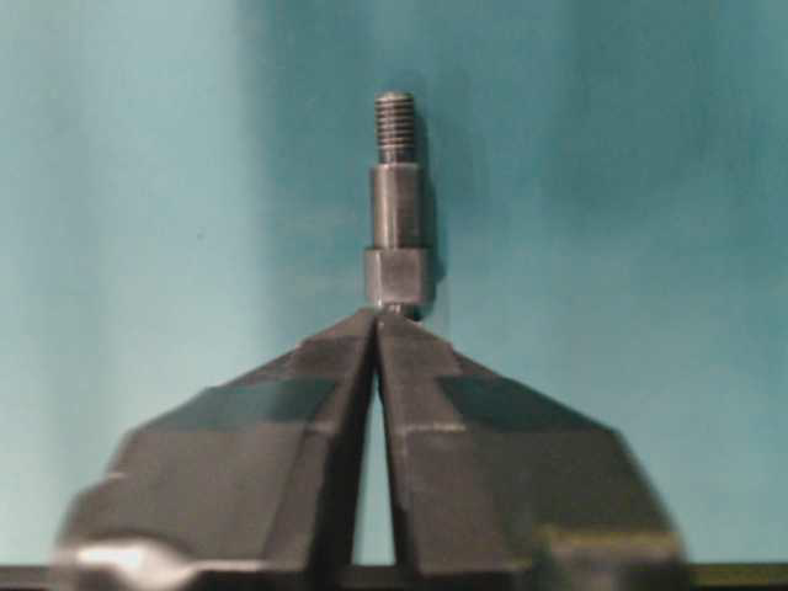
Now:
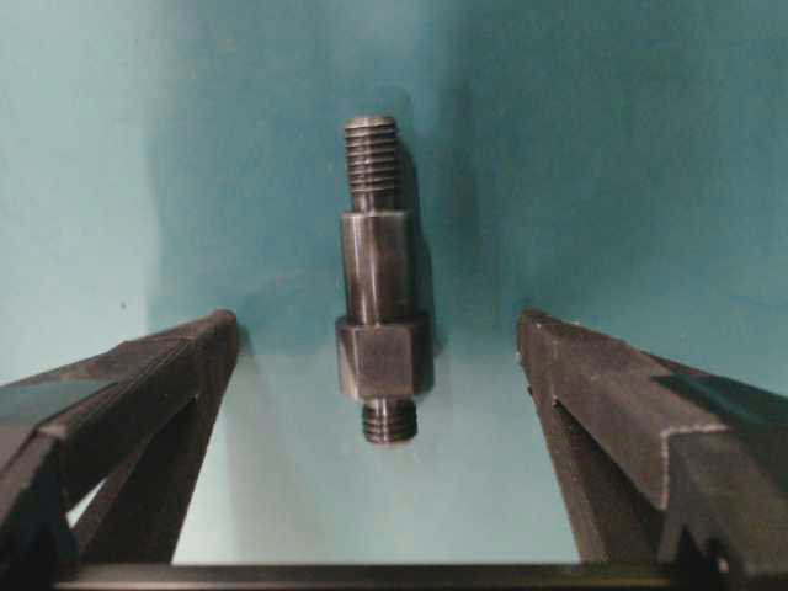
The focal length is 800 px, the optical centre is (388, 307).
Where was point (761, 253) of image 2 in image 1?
[682, 203]
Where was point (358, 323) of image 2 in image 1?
[381, 247]
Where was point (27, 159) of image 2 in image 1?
[136, 118]
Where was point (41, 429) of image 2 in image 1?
on the gripper
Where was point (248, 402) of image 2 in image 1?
[293, 310]
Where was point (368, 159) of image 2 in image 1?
[392, 124]
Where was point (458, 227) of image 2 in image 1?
[457, 178]
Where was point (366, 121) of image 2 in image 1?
[392, 95]
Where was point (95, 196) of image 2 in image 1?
[186, 148]
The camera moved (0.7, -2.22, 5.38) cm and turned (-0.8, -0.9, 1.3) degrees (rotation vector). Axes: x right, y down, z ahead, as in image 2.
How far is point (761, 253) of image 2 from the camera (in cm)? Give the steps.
Same point in image 1: (682, 203)
Lens distortion: small
Without the rotation = (682, 203) rotated by (0.8, 0.9, -1.3) degrees = (694, 184)
Parallax in y = 184 - 253 = -69 px
Pixels from centre = 184 - 307 = -123 px
Depth = (focal length * move down - pixels from centre * move ahead) / parallax = (800 * (-2.22) - (-123) * 5.38) / (-69) = (-1776 - (-661.74)) / (-69) = -1114.26 / (-69) = 16.1 cm
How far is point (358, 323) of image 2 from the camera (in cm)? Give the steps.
Same point in image 1: (381, 247)
Lens distortion: small
Without the rotation = (381, 247) rotated by (0.8, 0.9, -1.3) degrees = (392, 236)
Parallax in y = 236 - 323 = -87 px
Pixels from centre = 236 - 307 = -71 px
Depth = (focal length * move down - pixels from centre * move ahead) / parallax = (800 * (-2.22) - (-71) * 5.38) / (-87) = (-1776 - (-381.98)) / (-87) = -1394.02 / (-87) = 16.0 cm
